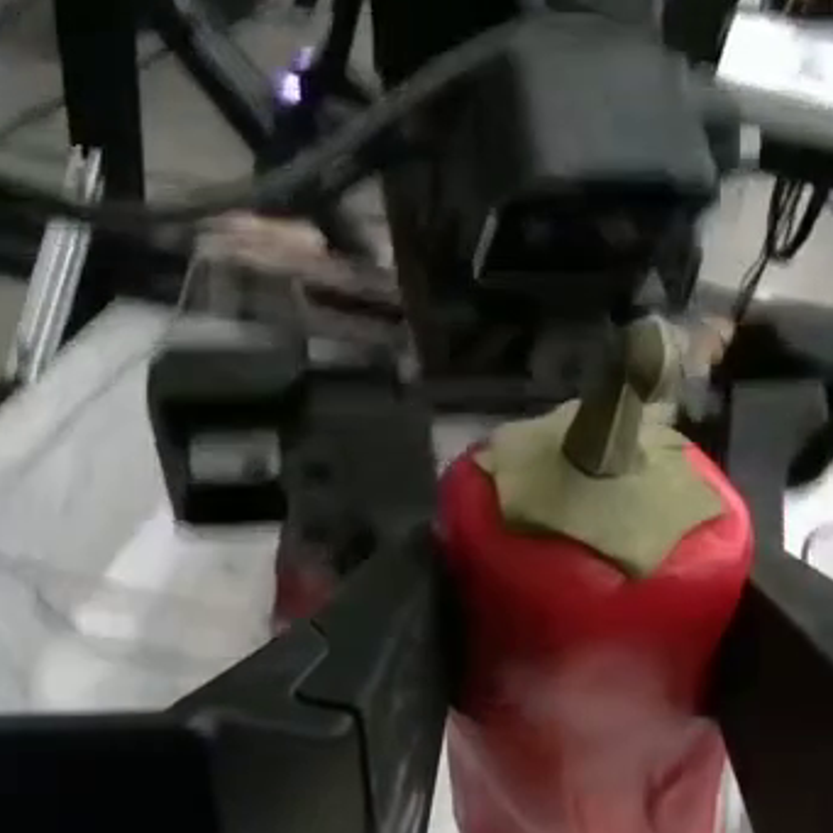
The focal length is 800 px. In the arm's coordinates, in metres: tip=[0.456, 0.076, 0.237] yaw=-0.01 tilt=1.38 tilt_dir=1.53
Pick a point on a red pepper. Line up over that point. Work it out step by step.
Red pepper: at (585, 597)
Going straight down, the gripper lands: below the image
Error right in the image ~ -0.004 m
Error up in the image ~ -0.023 m (measured parallel to the ground, though from here the point appears above the landing spot)
Image right, in the arm's axes = (cos(yaw), sin(yaw)) = (cos(-0.01), sin(-0.01)) = (1.000, -0.010)
Image up, in the arm's axes = (-sin(yaw), cos(yaw)) = (0.010, 1.000)
Move = error right * image right + error up * image up = -0.004 * (1.000, -0.010) + (-0.023) * (0.010, 1.000) = (-0.004, -0.023) m
Goal = tip + move = (0.456, 0.076) + (-0.004, -0.023) = (0.452, 0.053) m
Length of the move = sqrt((-0.004)**2 + (-0.023)**2) = 0.023 m
Lined up before the move (within 0.02 m)? 0.023 >= 0.02, so no
